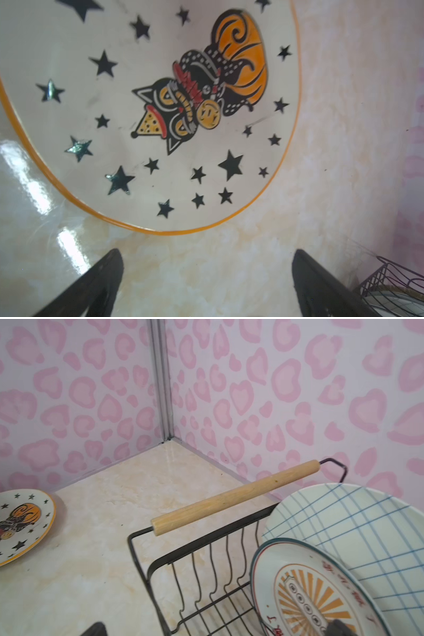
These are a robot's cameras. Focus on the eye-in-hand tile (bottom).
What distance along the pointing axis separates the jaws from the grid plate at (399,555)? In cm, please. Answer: Roughly 10.1 centimeters
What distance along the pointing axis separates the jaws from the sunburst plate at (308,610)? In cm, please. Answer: Roughly 13.3 centimeters
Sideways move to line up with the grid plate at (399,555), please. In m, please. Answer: 0.170 meters to the right
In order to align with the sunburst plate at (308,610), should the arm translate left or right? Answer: Right
